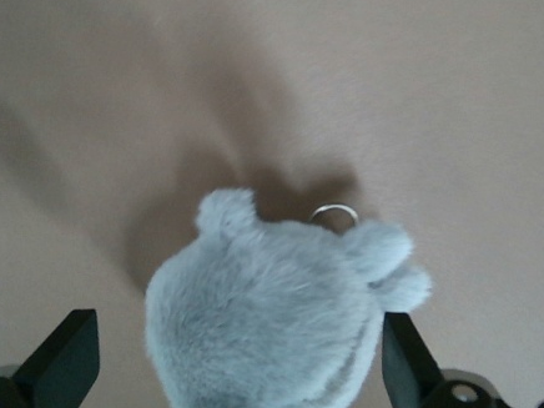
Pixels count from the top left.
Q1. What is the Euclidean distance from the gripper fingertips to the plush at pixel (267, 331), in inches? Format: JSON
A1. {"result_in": 0.5}

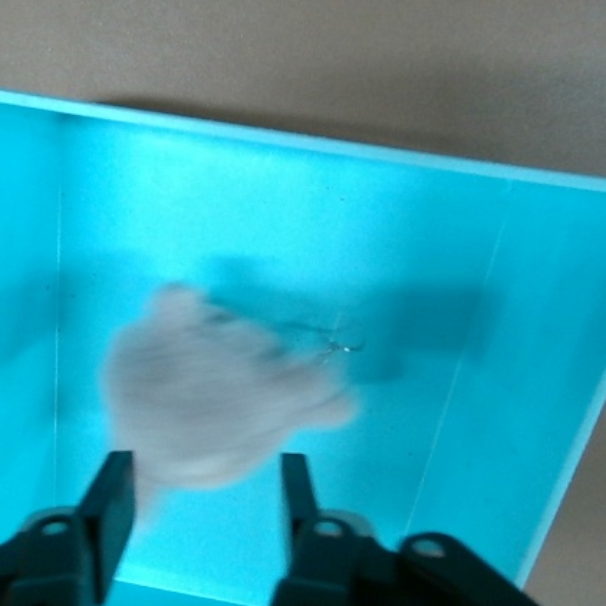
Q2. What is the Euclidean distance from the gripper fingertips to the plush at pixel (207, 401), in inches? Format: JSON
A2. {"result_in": 3.9}

